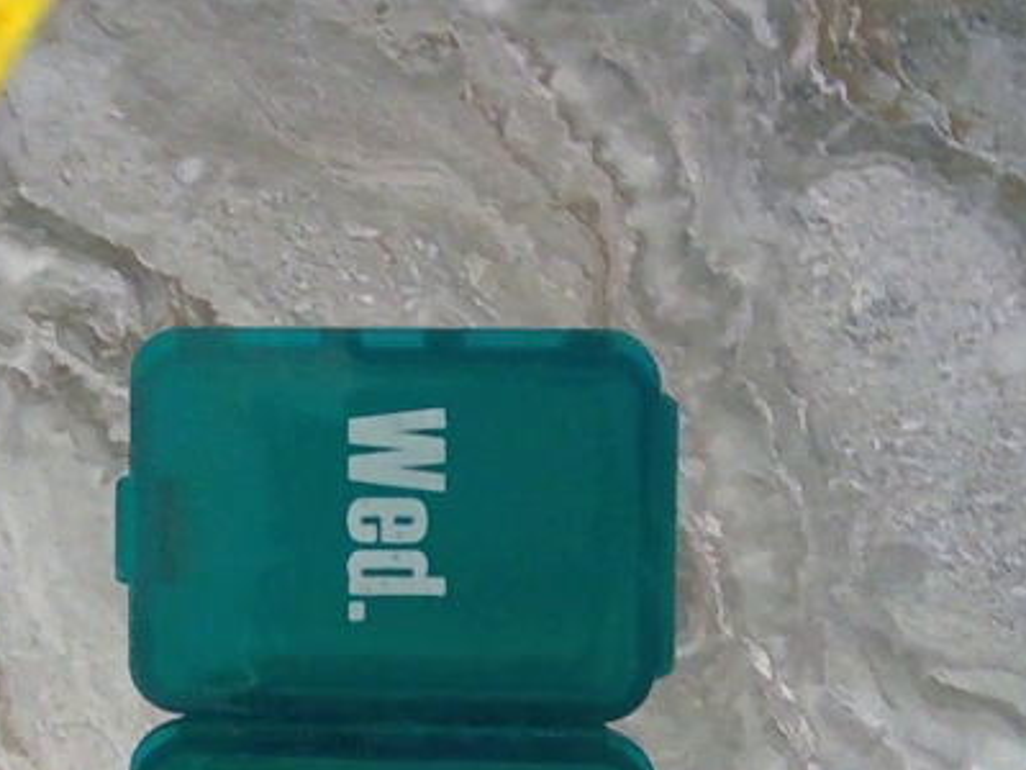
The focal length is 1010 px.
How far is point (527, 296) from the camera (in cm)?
27.9
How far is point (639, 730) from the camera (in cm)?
23.1
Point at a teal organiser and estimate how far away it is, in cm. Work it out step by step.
Position in the image: (396, 537)
Endpoints: (161, 726), (610, 730)
Size in the image = √((610 - 161)² + (730 - 726)²) = 449 px
True size ≈ 3.3 cm
Distance = focal length × true size / size in the image = 1010 × 3.3 / 449 = 7.4 cm
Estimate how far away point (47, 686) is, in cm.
31.3
